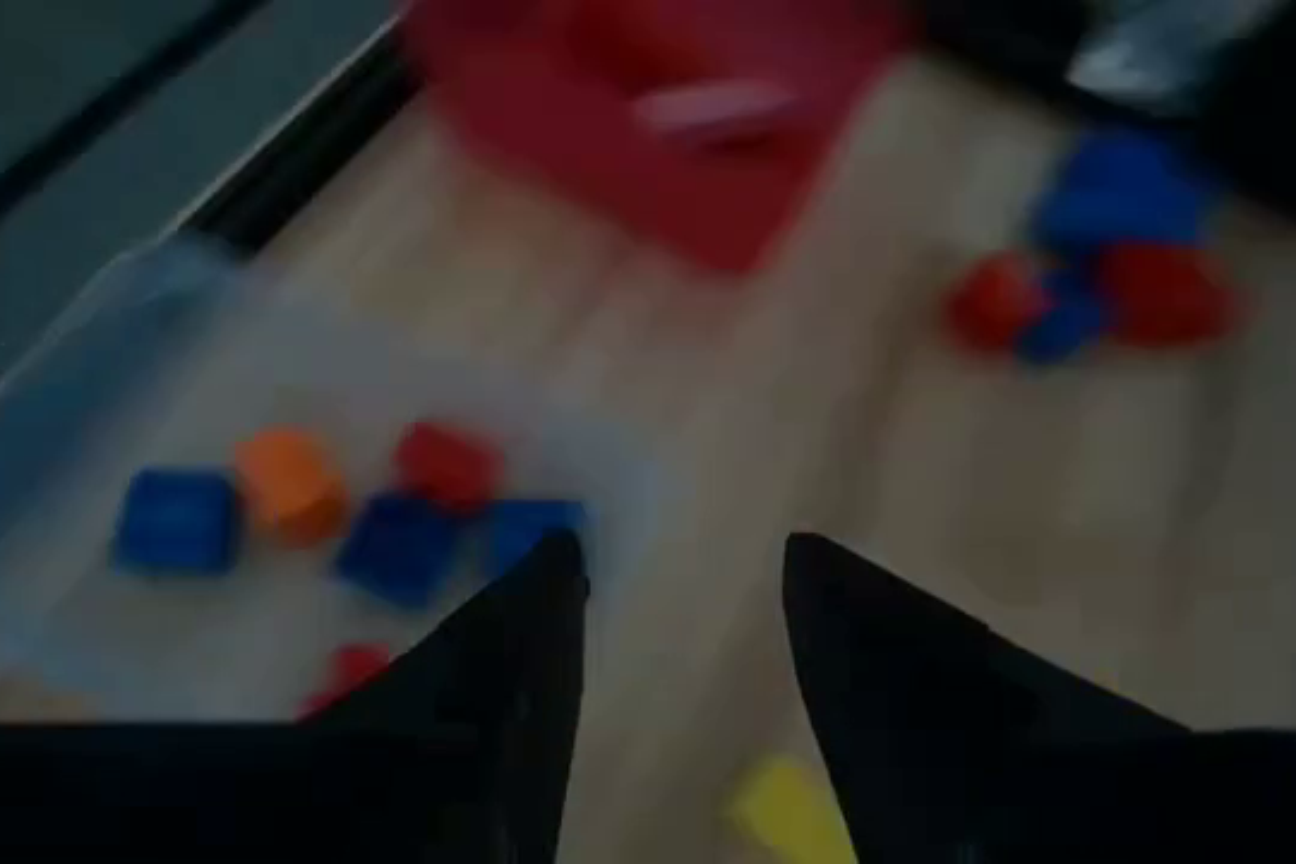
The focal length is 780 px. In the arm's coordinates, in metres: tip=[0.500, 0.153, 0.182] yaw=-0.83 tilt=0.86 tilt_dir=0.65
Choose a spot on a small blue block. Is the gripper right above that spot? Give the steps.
Small blue block: pixel (178, 519)
Where the gripper would land: (607, 742)
Offset right in the picture ≈ -0.142 m
Offset up in the picture ≈ 0.063 m
Picture right, in the arm's axes = (cos(yaw), sin(yaw)) = (cos(-0.83), sin(-0.83)) = (0.675, -0.738)
Picture up, in the arm's axes = (-sin(yaw), cos(yaw)) = (0.738, 0.675)
Move = offset right × picture right + offset up × picture up = -0.142 × (0.675, -0.738) + 0.063 × (0.738, 0.675) = (-0.049, 0.147) m
Target = tip + move = (0.500, 0.153) + (-0.049, 0.147) = (0.451, 0.300) m
Length of the move = √((-0.049)² + 0.147²) = 0.155 m
Lined up (within 0.02 m)? 0.155 ≥ 0.02, so no
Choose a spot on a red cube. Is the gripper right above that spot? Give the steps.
Red cube: pixel (445, 457)
Where the gripper would land: (607, 742)
Offset right in the picture ≈ -0.056 m
Offset up in the picture ≈ 0.082 m
Picture right, in the arm's axes = (cos(yaw), sin(yaw)) = (cos(-0.83), sin(-0.83)) = (0.675, -0.738)
Picture up, in the arm's axes = (-sin(yaw), cos(yaw)) = (0.738, 0.675)
Move = offset right × picture right + offset up × picture up = -0.056 × (0.675, -0.738) + 0.082 × (0.738, 0.675) = (0.023, 0.097) m
Target = tip + move = (0.500, 0.153) + (0.023, 0.097) = (0.523, 0.250) m
Length of the move = √(0.023² + 0.097²) = 0.100 m
Lined up (within 0.02 m)? 0.100 ≥ 0.02, so no
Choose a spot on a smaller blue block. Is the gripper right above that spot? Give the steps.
Smaller blue block: pixel (1076, 322)
Where the gripper would land: (607, 742)
Offset right in the picture ≈ 0.193 m
Offset up in the picture ≈ 0.161 m
Picture right, in the arm's axes = (cos(yaw), sin(yaw)) = (cos(-0.83), sin(-0.83)) = (0.675, -0.738)
Picture up, in the arm's axes = (-sin(yaw), cos(yaw)) = (0.738, 0.675)
Move = offset right × picture right + offset up × picture up = 0.193 × (0.675, -0.738) + 0.161 × (0.738, 0.675) = (0.249, -0.034) m
Target = tip + move = (0.500, 0.153) + (0.249, -0.034) = (0.749, 0.119) m
Length of the move = √(0.249² + (-0.034)²) = 0.251 m
Lined up (within 0.02 m)? 0.251 ≥ 0.02, so no
